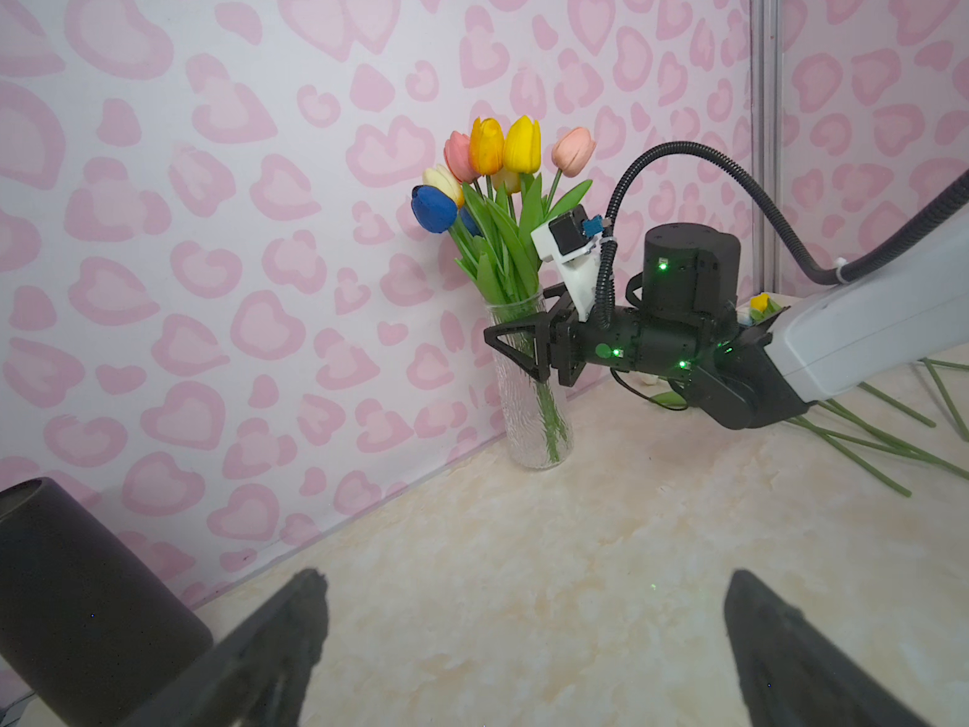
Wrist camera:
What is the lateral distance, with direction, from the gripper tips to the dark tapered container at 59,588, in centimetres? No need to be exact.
34 centimetres left

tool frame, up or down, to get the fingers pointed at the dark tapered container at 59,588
down

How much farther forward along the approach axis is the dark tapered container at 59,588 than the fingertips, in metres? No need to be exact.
approximately 0.15 metres

